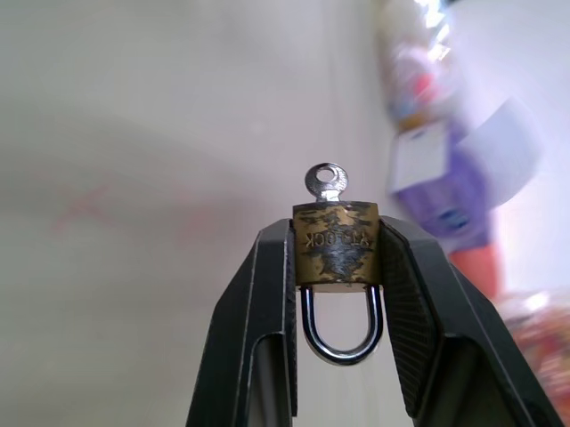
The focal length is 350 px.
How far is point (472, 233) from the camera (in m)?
0.370
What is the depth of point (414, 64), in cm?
39.4
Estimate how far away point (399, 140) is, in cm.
37.6
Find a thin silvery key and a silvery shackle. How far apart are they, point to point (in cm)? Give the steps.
Thin silvery key: pixel (327, 181), depth ≈ 10.1 cm
Silvery shackle: pixel (308, 316), depth ≈ 8.6 cm
Gap in the image plane ≈ 3.5 cm
Depth gap = 10.1 − 8.6 = 1.5 cm
Total distance = √(gap in the image plane² + depth gap²) = √(3.5² + 1.5²) = 3.8 cm
